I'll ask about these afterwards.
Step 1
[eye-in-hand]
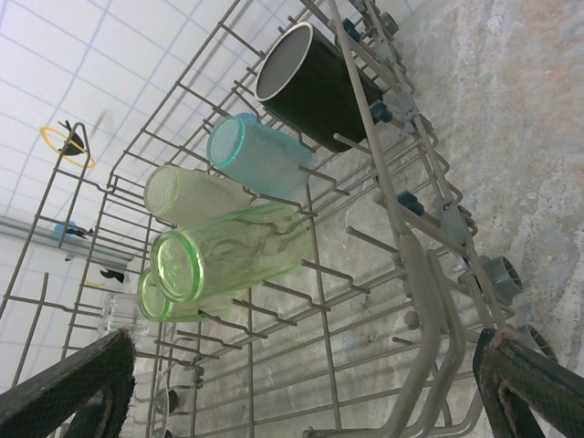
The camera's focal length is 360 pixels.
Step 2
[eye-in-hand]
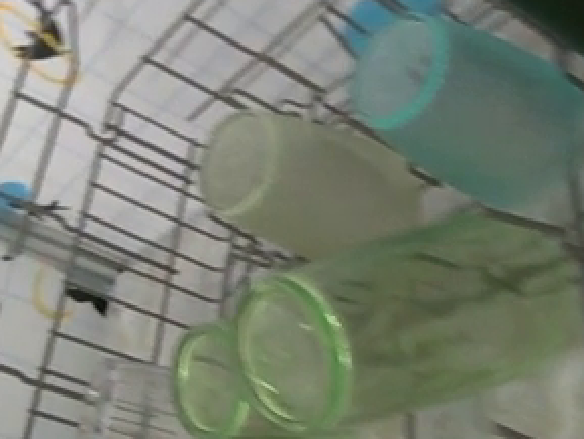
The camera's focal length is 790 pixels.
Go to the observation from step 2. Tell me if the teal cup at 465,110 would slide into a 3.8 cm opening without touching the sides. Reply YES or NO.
NO.
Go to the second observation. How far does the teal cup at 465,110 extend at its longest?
My estimate is 11.1 cm.
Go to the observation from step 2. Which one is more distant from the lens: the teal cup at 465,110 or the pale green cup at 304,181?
Farther: the pale green cup
